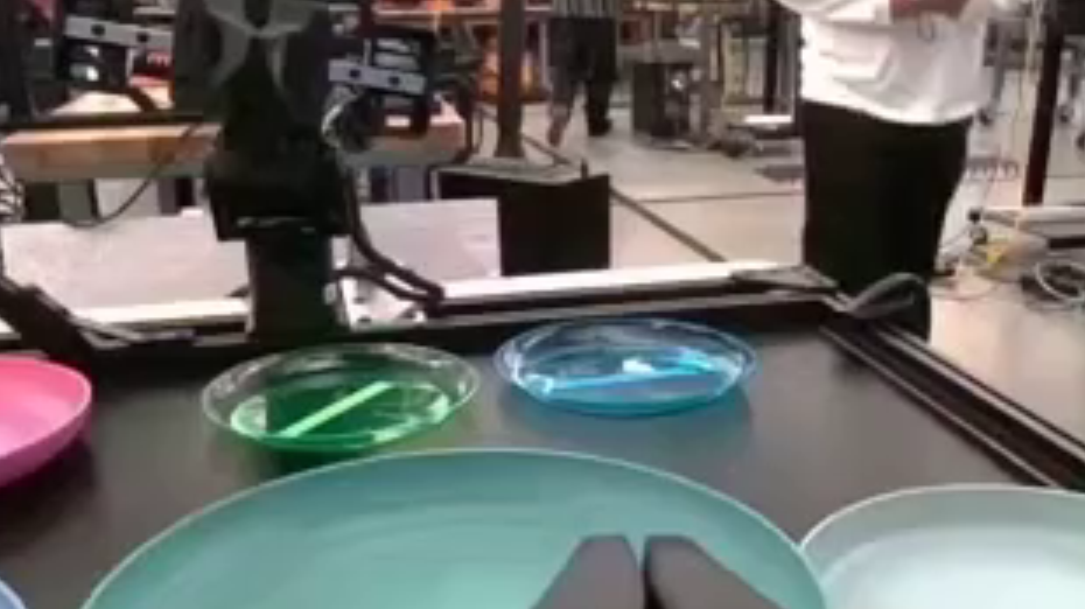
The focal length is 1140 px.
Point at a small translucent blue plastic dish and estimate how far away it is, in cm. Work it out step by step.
Position in the image: (589, 365)
Edge pixels: (502, 367), (754, 367)
Size in the image = 754 − 502 = 252 px
Real size ≈ 15.2 cm
Distance from the camera = focal length × real size ÷ size in the image = 1140 × 15.2 ÷ 252 = 68.8 cm
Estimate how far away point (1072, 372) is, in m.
3.17
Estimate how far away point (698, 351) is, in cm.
71.2
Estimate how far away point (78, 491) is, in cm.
56.9
